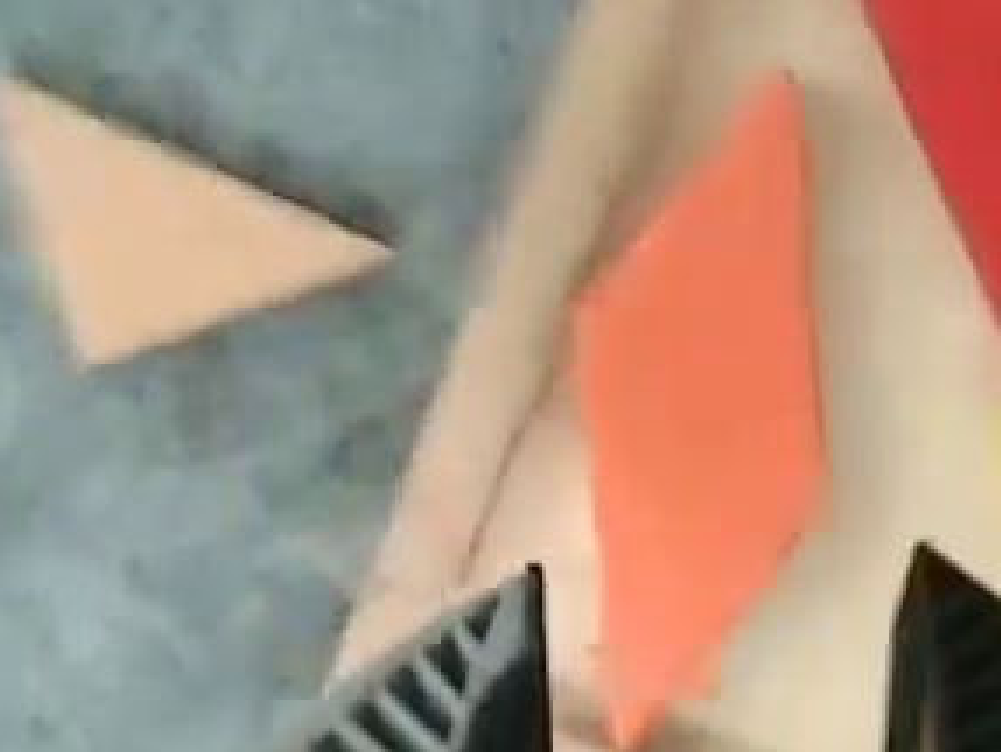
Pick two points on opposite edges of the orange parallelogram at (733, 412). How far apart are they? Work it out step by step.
True size ≈ 2.7 cm
Edge pixels: (577, 420), (822, 408)
Size in the image = √((822 − 577)² + (420 − 408)²) = 245 px
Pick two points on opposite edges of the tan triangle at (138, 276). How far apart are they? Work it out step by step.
True size ≈ 2.4 cm
Edge pixels: (100, 361), (192, 156)
Size in the image = √((192 − 100)² + (361 − 156)²) = 225 px
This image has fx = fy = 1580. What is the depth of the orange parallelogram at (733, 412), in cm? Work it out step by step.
Distance = focal length × true size ÷ size in the image = 1580 × 2.7 ÷ 245 = 17.4 cm
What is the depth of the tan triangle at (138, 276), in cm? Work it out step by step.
Distance = focal length × true size ÷ size in the image = 1580 × 2.4 ÷ 225 = 16.9 cm
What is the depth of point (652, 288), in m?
0.172
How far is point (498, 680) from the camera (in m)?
0.110
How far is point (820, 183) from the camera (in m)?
0.178
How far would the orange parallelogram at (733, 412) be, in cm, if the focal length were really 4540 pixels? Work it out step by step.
Distance = focal length × true size ÷ size in the image = 4540 × 2.7 ÷ 245 = 50.0 cm
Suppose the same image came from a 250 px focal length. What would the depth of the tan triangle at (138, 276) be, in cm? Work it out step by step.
Distance = focal length × true size ÷ size in the image = 250 × 2.4 ÷ 225 = 2.7 cm
